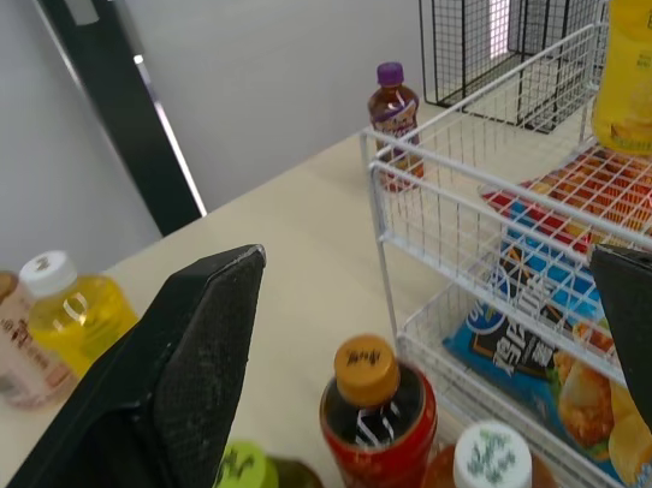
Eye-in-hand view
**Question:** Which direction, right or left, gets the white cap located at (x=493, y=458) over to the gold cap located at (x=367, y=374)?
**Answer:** left

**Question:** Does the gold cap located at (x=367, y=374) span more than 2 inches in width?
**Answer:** no

